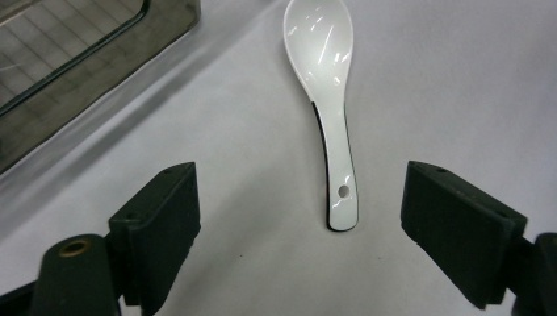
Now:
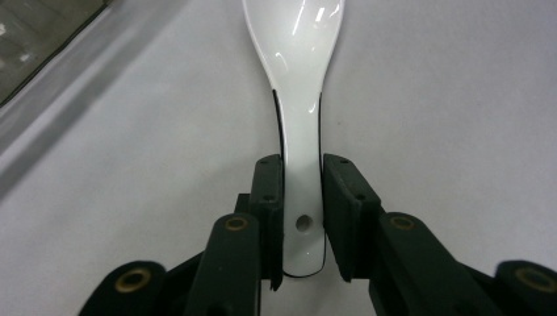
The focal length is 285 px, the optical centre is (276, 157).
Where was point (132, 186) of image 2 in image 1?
[195, 158]
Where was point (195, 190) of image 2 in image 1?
[240, 167]
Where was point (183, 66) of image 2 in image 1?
[238, 78]
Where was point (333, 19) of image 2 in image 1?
[347, 59]
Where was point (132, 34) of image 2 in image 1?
[203, 51]
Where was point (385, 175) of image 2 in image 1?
[376, 173]
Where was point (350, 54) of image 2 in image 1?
[357, 85]
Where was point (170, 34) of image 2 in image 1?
[230, 55]
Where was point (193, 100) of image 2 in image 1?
[244, 103]
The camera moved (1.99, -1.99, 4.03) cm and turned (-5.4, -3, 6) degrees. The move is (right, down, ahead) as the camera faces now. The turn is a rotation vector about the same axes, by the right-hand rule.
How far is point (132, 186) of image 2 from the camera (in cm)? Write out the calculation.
Match in image 1: (195, 158)
Lens distortion: small
Corrected for the turn = (195, 158) rotated by (5.4, 3, -6) degrees = (210, 139)
Parallax in x = 210 - 132 = 78 px
Pixels from centre = 210 - 276 = -66 px
Depth = (focal length * move right - pixels from centre * move ahead) / parallax = (285 * 1.99 - (-66) * 4.03) / 78 = (567.15 - (-265.98)) / 78 = 833.13 / 78 = 10.7 cm
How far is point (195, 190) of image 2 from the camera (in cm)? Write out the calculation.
Match in image 1: (240, 167)
Lens distortion: small
Corrected for the turn = (240, 167) rotated by (5.4, 3, -6) degrees = (255, 143)
Parallax in x = 255 - 195 = 60 px
Pixels from centre = 255 - 276 = -21 px
Depth = (focal length * move right - pixels from centre * move ahead) / parallax = (285 * 1.99 - (-21) * 4.03) / 60 = (567.15 - (-84.63)) / 60 = 651.78 / 60 = 10.9 cm
